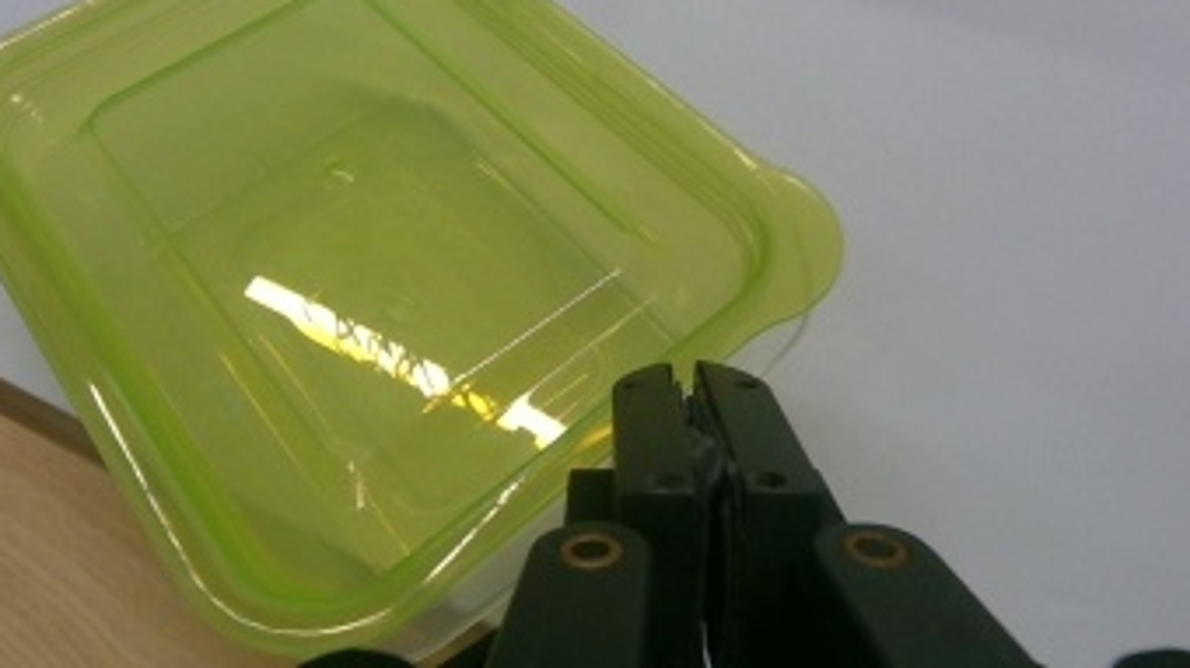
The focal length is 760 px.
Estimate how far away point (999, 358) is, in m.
0.184
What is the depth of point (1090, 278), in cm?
19.4
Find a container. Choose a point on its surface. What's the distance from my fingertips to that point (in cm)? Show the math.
Where the fingertips would meet: pixel (678, 428), depth ≈ 11.2 cm
Container: pixel (355, 215), depth ≈ 19.7 cm
Ahead = object depth − fingertip depth = 19.7 − 11.2 = 8.5 cm
Right of the fingertips ≈ -7.7 cm
Down from the fingertips ≈ -5.0 cm
Total distance = √(ahead² + right² + down²) = √(8.5² + (-7.7)² + (-5.0)²) = 12.5 cm
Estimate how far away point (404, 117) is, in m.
0.210
